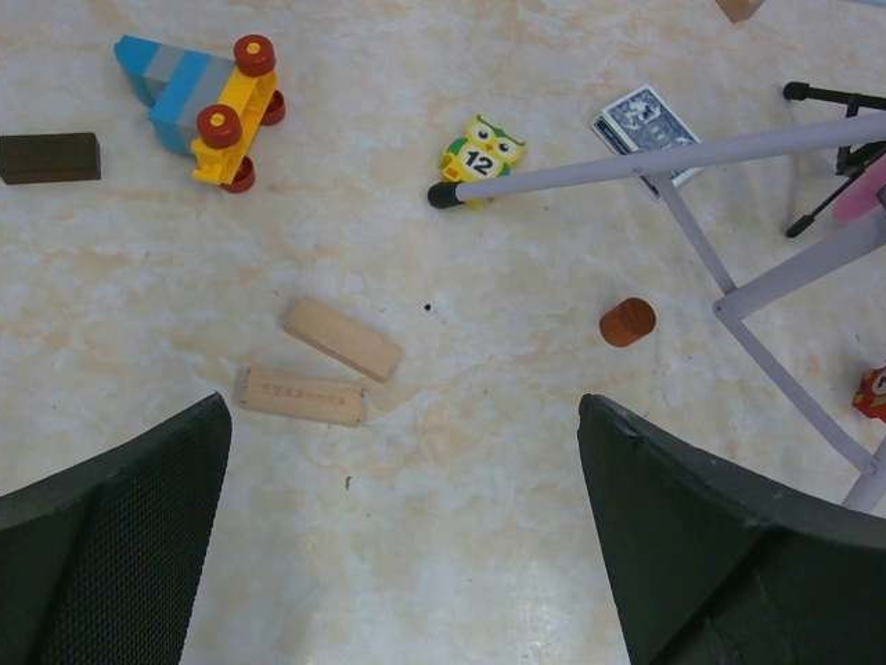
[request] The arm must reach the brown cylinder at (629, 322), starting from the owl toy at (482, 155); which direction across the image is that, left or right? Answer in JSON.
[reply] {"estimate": "right"}
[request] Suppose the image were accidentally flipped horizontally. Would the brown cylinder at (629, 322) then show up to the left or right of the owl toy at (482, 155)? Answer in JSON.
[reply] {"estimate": "left"}
